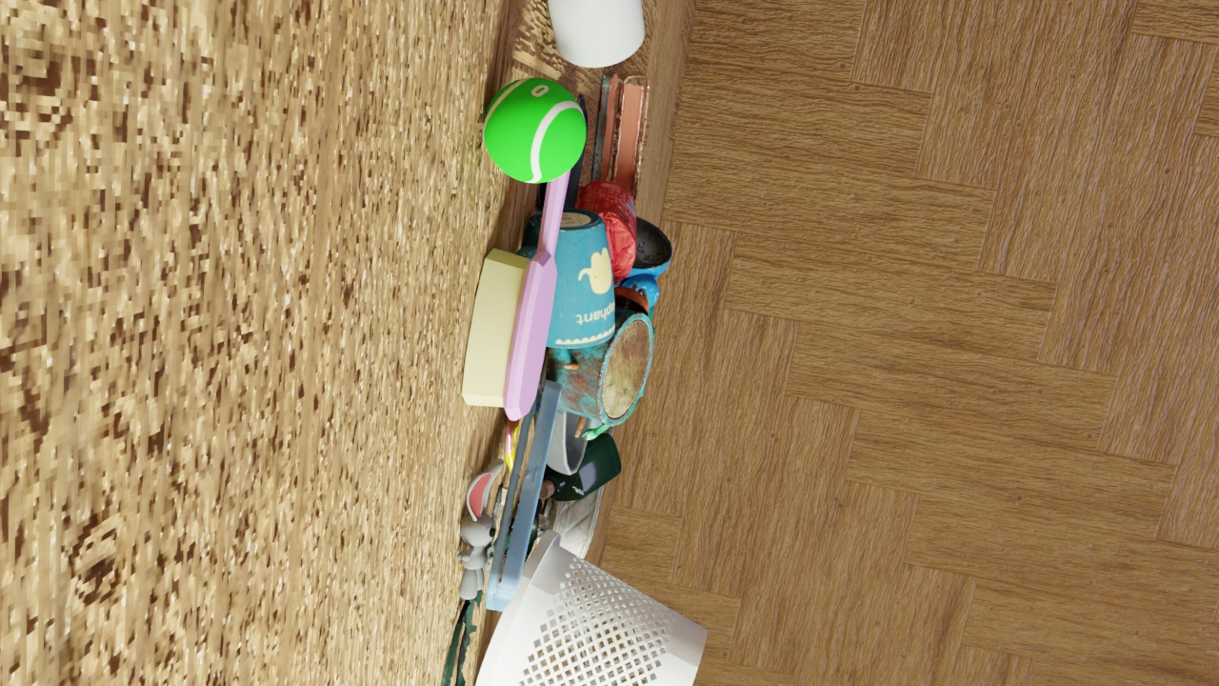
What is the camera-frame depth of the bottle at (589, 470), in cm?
109.9
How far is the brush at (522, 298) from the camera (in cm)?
65.3
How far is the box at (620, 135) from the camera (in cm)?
108.7
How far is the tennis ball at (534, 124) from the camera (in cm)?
55.7
